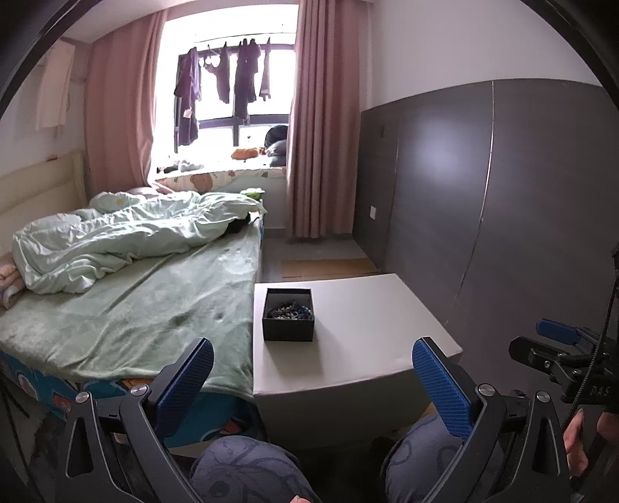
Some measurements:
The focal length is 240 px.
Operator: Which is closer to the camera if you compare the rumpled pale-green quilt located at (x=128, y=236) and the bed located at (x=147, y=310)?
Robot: bed
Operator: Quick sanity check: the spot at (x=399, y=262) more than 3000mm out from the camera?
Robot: No.
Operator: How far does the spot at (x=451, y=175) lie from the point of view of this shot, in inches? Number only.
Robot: 32.8
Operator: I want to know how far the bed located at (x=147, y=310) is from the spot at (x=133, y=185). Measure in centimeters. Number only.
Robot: 175.1
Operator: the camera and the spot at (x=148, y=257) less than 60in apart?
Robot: Yes.
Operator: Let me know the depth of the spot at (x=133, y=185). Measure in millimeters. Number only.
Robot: 1559
